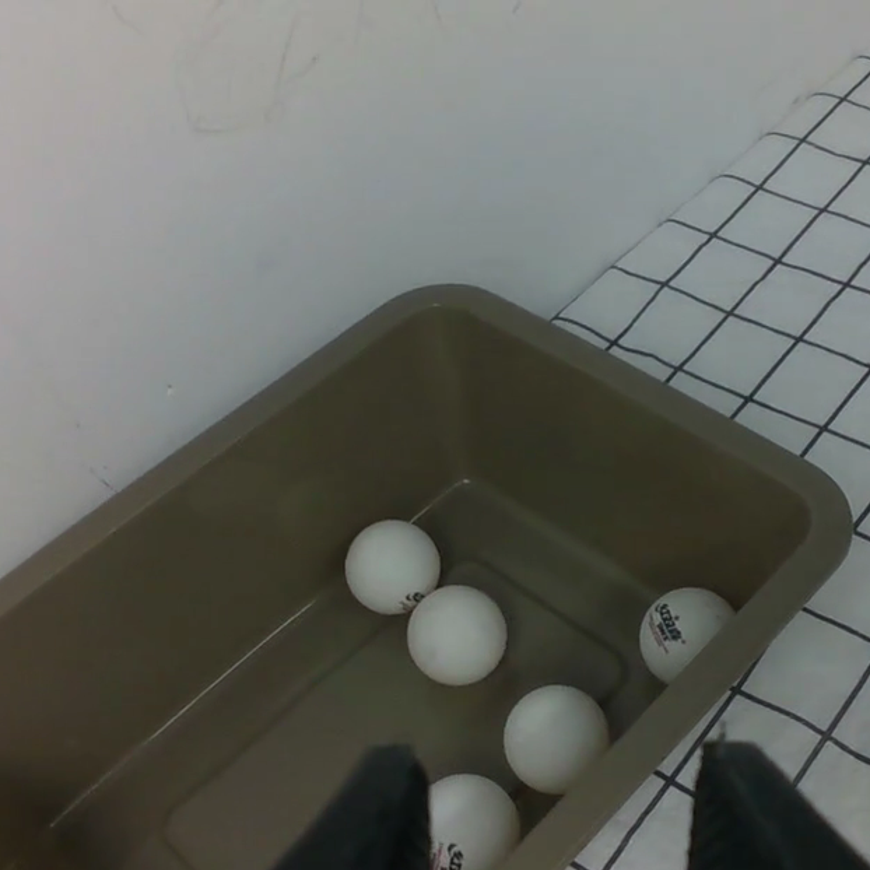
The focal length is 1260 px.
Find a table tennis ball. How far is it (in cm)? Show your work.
Position in the image: (558, 736)
Opposite edges: (515, 774), (591, 698)
Apparent size = sqrt((591 - 515)^2 + (774 - 698)^2) = 107 px
Real size ≈ 4.0 cm
Distance = focal length * real size / apparent size = 1260 * 4.0 / 107 = 47.1 cm
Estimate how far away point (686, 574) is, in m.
0.521
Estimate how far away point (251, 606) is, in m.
0.533
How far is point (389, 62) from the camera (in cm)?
49.3
